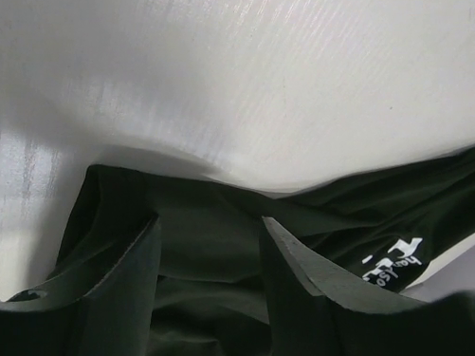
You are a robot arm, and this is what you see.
Prompt: Fingertips to the black fabric at [420, 208]: how far? Roughly is fine. Answer in a sentence.
Response: The black fabric at [420, 208] is 0.20 m away.

